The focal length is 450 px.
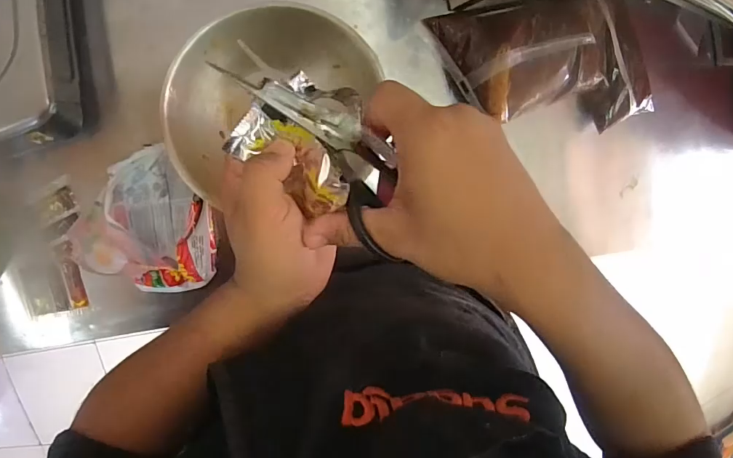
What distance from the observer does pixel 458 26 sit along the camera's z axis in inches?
18.26

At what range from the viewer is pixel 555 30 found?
46.8 centimetres

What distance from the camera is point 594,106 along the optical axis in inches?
20.23

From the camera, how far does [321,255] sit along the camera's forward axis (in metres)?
0.29

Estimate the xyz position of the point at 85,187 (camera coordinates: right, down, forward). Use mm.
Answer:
(-288, -54, 399)

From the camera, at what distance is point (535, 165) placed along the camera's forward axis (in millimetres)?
643

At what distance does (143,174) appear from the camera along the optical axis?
410 mm

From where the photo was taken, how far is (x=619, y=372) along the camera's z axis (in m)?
0.22

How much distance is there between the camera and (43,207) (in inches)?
15.10

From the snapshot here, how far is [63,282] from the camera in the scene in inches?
15.86
